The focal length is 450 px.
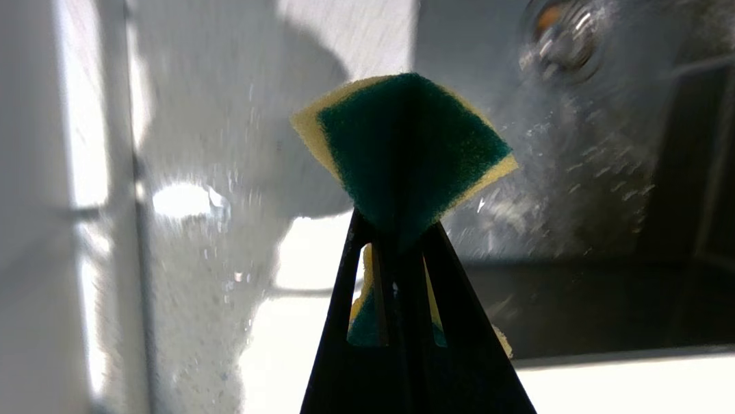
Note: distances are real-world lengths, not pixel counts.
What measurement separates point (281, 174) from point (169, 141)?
0.209 feet

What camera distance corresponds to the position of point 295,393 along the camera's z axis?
28.0 centimetres

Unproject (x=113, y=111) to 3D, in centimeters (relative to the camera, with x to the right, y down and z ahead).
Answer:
(-12.4, -4.7, 21.4)

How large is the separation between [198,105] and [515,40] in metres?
0.411

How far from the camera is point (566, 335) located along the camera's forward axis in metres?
0.367

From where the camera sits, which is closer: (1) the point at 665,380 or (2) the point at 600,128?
(1) the point at 665,380

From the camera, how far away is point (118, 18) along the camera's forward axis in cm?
22.0

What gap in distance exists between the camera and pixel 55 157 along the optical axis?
0.181m

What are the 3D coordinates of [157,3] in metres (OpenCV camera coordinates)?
(-0.110, -0.106, 0.230)

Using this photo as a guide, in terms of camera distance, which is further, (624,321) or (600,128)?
(600,128)

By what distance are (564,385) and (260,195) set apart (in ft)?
0.846

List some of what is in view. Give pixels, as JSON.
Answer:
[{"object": "yellow-and-green sponge", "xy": [404, 146]}]

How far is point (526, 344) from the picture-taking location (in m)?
0.349

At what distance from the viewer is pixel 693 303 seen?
43.4 cm

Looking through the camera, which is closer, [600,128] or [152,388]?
[152,388]

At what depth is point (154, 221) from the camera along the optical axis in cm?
24.4

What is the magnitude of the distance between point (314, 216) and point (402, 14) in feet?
0.423

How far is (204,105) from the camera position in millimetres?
243
